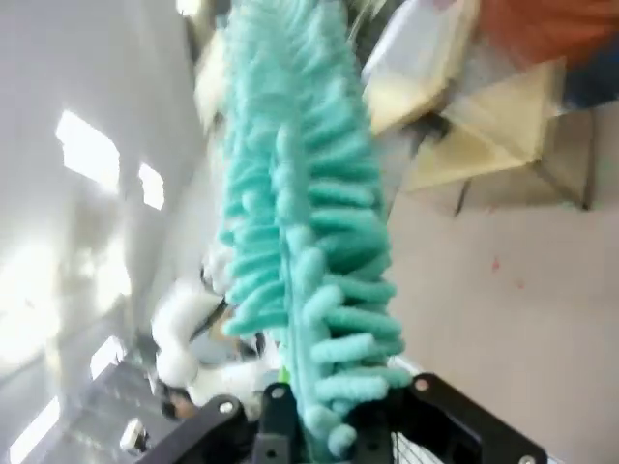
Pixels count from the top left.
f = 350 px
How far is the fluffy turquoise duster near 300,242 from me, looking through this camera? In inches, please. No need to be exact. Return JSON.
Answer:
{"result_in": 4}
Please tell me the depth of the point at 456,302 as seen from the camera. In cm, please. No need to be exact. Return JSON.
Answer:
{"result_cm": 71}
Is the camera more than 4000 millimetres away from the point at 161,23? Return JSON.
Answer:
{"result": false}
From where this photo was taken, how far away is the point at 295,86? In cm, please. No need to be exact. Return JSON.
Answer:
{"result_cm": 12}
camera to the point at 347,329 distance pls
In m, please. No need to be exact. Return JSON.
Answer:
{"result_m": 0.10}
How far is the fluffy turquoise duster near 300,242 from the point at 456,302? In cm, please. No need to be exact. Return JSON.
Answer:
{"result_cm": 70}
